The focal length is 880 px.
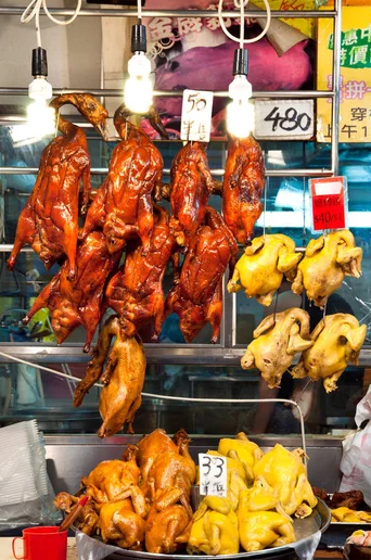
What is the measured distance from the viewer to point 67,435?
486cm

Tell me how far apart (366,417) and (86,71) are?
2539 mm

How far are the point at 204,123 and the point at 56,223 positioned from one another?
68cm

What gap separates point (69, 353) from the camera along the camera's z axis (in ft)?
16.4

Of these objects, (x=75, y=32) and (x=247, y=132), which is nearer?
(x=247, y=132)

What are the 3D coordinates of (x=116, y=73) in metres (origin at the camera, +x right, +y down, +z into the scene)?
(-0.39, -1.17, 5.00)

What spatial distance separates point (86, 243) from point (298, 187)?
2301mm

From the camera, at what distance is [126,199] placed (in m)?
3.28

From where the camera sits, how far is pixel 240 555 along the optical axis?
2.94m

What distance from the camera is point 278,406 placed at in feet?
17.1

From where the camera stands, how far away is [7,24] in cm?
514

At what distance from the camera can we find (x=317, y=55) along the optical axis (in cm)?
497

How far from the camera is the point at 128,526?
3.05 metres

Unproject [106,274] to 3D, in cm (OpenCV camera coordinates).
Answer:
(-31, -2, 346)

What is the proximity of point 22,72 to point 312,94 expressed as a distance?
6.99 ft

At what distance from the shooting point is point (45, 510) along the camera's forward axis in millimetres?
4372

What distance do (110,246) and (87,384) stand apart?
2.14 ft

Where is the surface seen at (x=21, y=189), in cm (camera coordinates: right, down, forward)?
(-102, -56, 546)

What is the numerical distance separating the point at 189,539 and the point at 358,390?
2549 mm

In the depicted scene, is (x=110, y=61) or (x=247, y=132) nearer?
(x=247, y=132)
